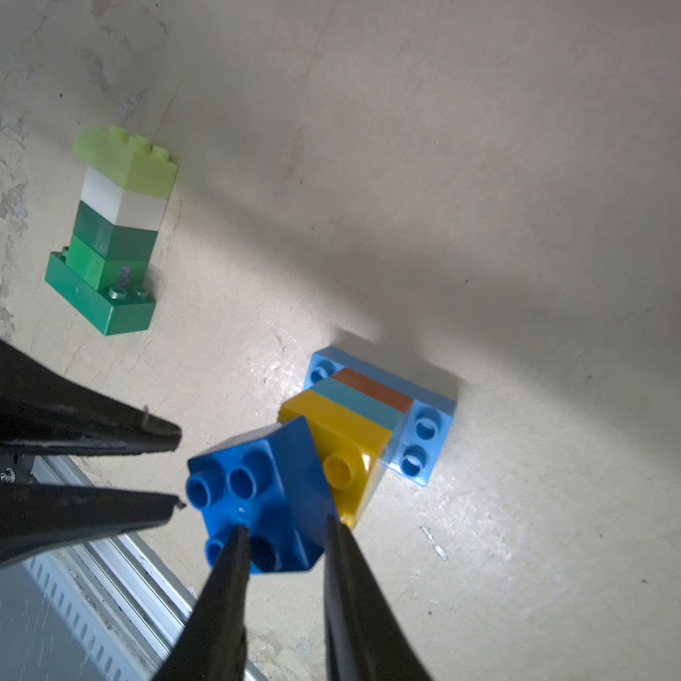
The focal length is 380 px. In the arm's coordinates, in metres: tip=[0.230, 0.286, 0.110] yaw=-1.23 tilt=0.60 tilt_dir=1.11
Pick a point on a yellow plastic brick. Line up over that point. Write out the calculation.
Yellow plastic brick: at (341, 436)
Where the gripper would land: (292, 555)
Offset right in the image ≈ 0.006 m
Offset up in the image ≈ 0.023 m
Image right, in the arm's axes = (cos(yaw), sin(yaw)) = (cos(-1.23), sin(-1.23)) = (0.334, -0.942)
Image up, in the arm's axes = (-sin(yaw), cos(yaw)) = (0.942, 0.334)
Move = offset right × image right + offset up × image up = 0.006 × (0.334, -0.942) + 0.023 × (0.942, 0.334) = (0.024, 0.002) m
Goal = tip + move = (0.230, 0.286) + (0.024, 0.002) = (0.254, 0.288) m
Distance to move = √(0.024² + 0.002²) = 0.024 m
Lined up before moving (within 0.02 m)? 0.024 ≥ 0.02, so no
